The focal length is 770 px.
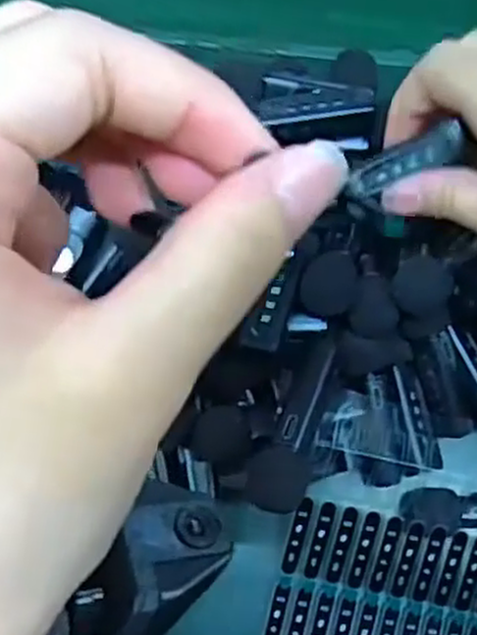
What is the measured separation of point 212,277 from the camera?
0.119m

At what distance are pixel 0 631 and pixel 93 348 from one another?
1.65 inches

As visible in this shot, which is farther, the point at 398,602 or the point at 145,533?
the point at 398,602

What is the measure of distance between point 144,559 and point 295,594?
0.147 metres

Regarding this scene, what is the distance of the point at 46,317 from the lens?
110 millimetres

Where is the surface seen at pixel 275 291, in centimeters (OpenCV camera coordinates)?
(1.4, -0.9, 28.6)

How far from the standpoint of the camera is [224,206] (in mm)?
122

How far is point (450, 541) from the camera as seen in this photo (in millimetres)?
290

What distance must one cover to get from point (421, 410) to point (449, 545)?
0.055m

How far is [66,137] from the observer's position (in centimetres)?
12.1

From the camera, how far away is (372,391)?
29.7cm

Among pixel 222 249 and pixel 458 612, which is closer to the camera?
pixel 222 249

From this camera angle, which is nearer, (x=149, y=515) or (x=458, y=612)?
(x=149, y=515)

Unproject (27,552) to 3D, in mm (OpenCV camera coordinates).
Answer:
(-28, 32, 106)

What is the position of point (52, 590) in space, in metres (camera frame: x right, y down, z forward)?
(-0.027, 0.040, 0.112)

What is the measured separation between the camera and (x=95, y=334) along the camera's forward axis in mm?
109

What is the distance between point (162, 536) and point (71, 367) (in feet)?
0.253

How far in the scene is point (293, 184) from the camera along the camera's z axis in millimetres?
127

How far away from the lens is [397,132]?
26.9cm

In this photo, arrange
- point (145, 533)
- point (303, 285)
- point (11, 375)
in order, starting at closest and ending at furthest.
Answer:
point (11, 375)
point (145, 533)
point (303, 285)

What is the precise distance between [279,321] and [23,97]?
174 mm

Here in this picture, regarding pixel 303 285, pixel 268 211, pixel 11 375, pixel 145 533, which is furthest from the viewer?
pixel 303 285

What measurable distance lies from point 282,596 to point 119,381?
212 millimetres
